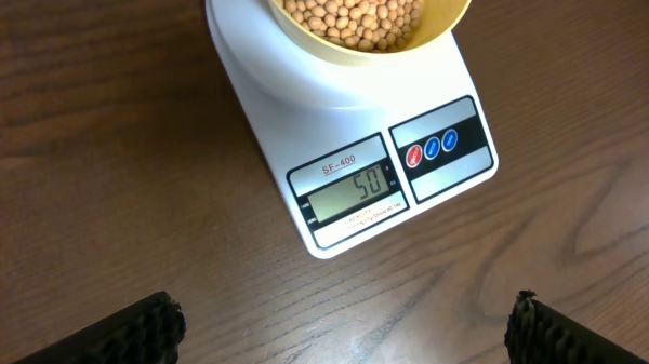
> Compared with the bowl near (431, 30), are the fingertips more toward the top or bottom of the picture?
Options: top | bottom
bottom
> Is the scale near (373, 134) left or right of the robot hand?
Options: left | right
right
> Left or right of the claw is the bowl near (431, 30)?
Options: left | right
right
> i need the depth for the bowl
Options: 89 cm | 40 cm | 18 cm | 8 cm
18 cm
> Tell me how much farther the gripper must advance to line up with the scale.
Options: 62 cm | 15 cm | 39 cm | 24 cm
15 cm
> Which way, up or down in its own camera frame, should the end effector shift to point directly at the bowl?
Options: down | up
up
